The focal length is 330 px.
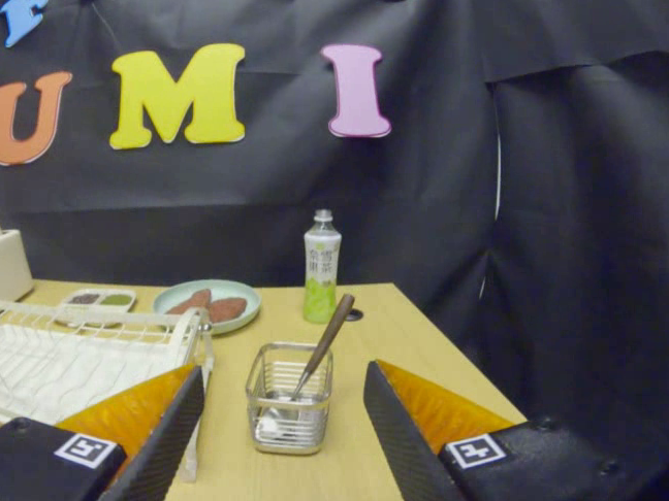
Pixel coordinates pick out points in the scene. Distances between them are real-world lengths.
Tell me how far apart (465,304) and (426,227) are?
32.2 centimetres

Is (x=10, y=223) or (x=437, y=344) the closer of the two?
(x=437, y=344)

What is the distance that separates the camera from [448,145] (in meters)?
0.853

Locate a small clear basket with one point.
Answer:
[282, 403]

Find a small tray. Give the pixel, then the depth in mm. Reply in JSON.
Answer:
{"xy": [99, 300], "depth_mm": 542}

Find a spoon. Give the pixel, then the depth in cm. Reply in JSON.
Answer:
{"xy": [324, 345], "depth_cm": 29.6}

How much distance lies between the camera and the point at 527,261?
77.8 cm

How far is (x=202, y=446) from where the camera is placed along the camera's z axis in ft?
0.809

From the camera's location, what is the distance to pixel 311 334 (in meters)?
0.532

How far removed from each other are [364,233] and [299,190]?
0.711 ft

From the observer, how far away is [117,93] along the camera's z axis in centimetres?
60.8

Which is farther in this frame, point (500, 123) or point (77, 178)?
point (500, 123)

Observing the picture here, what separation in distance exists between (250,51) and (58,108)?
0.547 metres

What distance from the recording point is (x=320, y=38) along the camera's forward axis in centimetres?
72.2

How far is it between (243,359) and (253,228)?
0.447 m

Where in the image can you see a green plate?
(209, 305)

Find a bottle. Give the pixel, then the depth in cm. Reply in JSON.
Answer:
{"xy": [322, 267], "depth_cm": 53.8}

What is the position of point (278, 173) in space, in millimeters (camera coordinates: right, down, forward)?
(-134, -215, 782)

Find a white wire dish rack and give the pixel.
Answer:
[52, 359]

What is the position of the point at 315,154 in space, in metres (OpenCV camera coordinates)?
(-0.043, -0.274, 0.794)

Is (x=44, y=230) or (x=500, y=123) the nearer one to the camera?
(x=44, y=230)

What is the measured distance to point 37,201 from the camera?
0.606 metres

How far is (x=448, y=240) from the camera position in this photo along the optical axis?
921 millimetres
